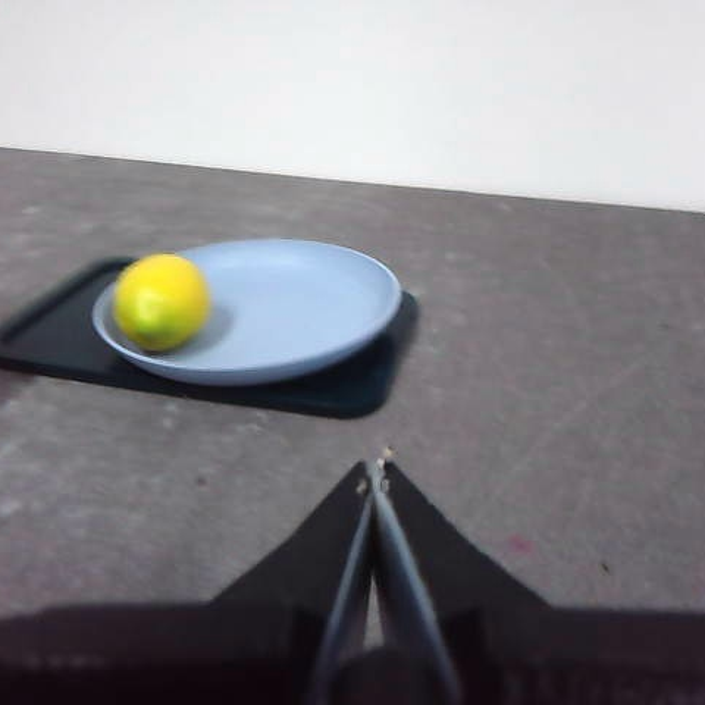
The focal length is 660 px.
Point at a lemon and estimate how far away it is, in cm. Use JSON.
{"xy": [162, 300], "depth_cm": 39.4}
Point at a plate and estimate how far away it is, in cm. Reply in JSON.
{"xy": [297, 316], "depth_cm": 46.3}
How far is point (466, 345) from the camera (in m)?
0.46
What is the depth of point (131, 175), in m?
0.77
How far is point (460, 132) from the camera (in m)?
0.73
